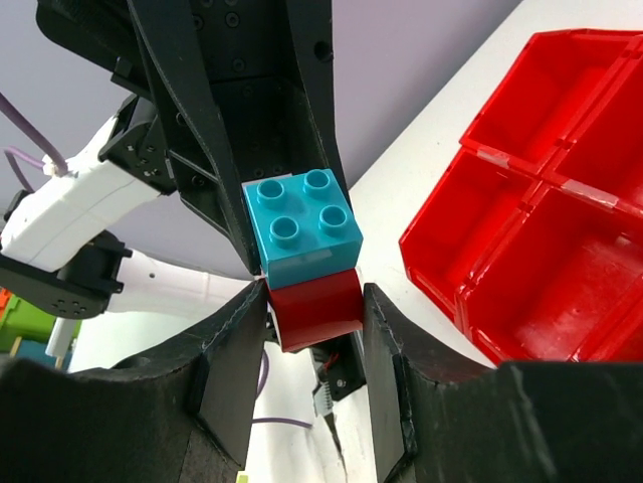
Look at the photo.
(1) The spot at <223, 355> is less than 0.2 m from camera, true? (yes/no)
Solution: yes
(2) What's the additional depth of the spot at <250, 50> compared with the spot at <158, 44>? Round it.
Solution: 0.03 m
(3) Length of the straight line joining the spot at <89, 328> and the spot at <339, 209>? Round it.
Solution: 2.92 m
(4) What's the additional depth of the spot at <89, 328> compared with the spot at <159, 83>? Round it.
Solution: 2.38 m
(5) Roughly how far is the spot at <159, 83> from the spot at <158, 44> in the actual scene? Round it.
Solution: 0.02 m
